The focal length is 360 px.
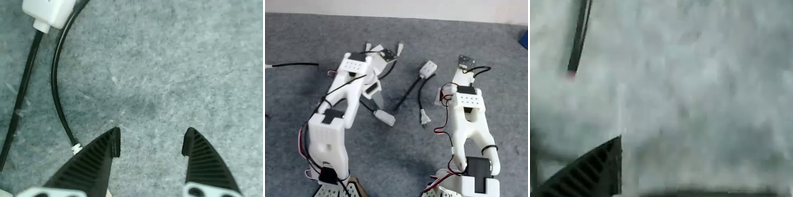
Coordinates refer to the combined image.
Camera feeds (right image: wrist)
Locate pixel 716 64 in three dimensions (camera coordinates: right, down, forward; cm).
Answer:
(1.8, -1.2, 12.1)

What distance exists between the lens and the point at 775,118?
0.425 feet

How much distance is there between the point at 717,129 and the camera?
0.131m

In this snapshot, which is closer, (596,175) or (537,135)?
(596,175)

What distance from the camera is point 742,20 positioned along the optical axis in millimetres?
115

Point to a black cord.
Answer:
(703, 195)

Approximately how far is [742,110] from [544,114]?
7.1 cm

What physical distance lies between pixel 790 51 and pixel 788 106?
0.020 metres

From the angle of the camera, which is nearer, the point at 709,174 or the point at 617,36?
the point at 617,36

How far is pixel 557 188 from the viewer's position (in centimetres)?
10.0

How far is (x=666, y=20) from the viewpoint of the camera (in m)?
0.115

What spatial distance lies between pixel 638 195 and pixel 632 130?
2.9cm

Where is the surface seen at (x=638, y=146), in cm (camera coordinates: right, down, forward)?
(-0.9, 1.8, 13.4)

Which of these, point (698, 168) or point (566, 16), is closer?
point (566, 16)

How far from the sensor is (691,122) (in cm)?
13.0

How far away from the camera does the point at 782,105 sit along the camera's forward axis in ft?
0.418

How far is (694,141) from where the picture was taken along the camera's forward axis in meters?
0.133

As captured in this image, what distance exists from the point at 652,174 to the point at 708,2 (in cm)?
6.7
